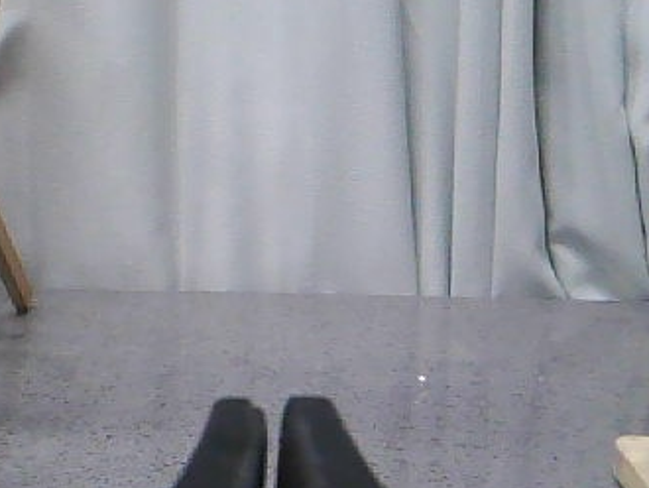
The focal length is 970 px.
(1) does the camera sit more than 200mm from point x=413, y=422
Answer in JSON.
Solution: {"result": true}
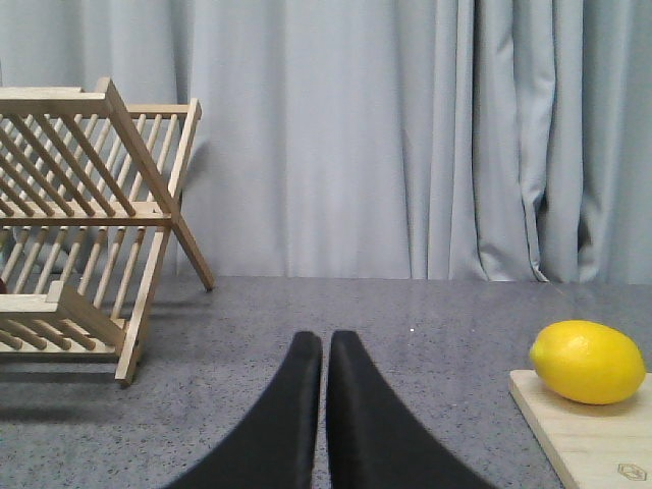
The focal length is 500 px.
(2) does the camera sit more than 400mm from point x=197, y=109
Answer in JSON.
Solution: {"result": true}
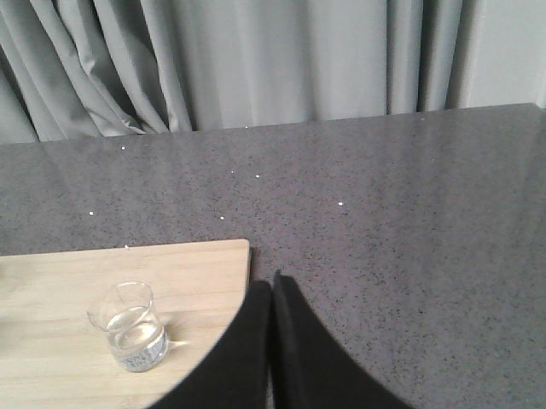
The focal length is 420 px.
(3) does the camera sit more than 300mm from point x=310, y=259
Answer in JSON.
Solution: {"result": true}
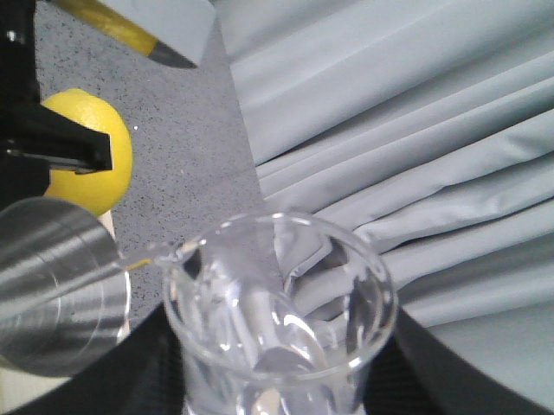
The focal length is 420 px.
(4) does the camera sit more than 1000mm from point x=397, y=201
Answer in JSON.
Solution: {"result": false}
